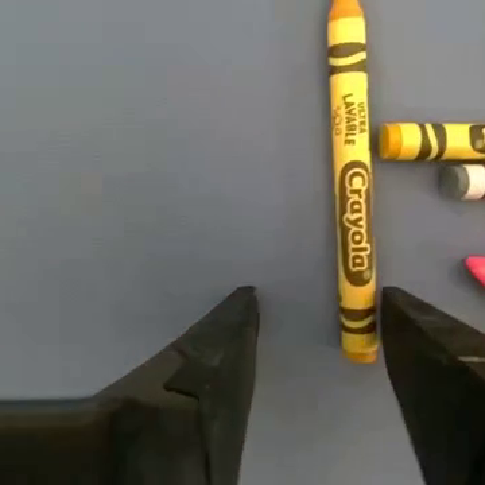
the yellow crayon @ (348, 47) depth along approach from the jaw tips	0.3 inches
end effector line-up move for the yellow crayon @ (348, 47)	right 0.2 inches / up 2.4 inches
